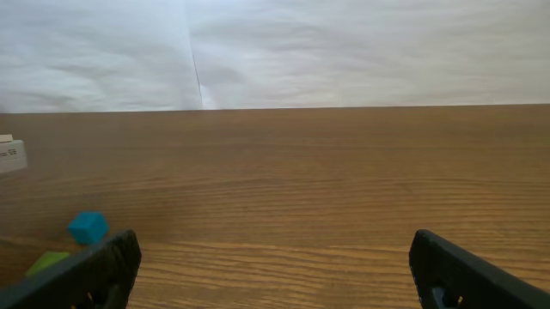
> Is the blue cube at <88, 227> still farther away than 30 centimeters along the line the tool tip is pointing?
no
> Which direction and how far sideways to align the fingertips with the blue cube at <88, 227>, in centimeters? Roughly is fine.
left: 22 centimeters
